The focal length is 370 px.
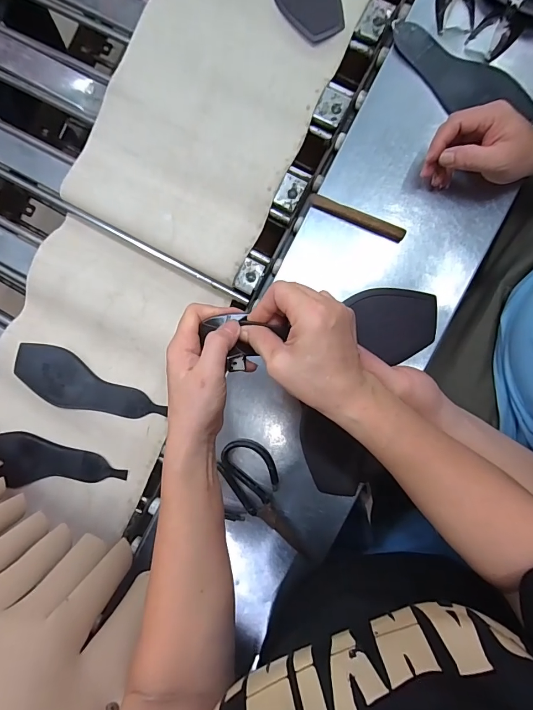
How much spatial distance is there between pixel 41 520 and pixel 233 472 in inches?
9.20

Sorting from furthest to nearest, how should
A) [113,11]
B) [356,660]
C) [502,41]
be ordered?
[113,11], [502,41], [356,660]

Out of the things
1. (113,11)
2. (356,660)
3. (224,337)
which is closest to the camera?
(356,660)

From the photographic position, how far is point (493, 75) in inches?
19.44

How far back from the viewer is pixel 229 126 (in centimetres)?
54.3

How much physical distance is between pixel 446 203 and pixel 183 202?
367 mm

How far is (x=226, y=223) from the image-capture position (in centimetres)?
54.8

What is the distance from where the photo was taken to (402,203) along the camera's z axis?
495 mm

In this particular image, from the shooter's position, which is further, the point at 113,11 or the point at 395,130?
the point at 113,11

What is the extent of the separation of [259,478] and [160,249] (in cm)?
35.9

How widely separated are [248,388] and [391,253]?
0.26m

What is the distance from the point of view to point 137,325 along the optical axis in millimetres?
549

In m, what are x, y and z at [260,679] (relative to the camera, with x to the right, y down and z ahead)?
(-0.004, 0.206, 0.237)

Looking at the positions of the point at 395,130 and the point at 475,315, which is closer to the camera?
the point at 395,130

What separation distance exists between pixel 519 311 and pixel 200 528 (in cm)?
47.4

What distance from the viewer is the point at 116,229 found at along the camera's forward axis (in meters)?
0.56

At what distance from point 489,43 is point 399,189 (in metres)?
0.22

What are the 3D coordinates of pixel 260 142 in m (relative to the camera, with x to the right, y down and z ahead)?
(-0.008, -0.309, 0.542)

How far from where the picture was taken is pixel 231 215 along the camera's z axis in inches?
21.56

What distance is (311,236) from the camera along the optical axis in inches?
19.90

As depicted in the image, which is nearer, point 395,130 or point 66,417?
point 395,130

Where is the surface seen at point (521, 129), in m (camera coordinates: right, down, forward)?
(0.277, -0.245, 0.405)

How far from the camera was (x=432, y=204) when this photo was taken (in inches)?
19.43
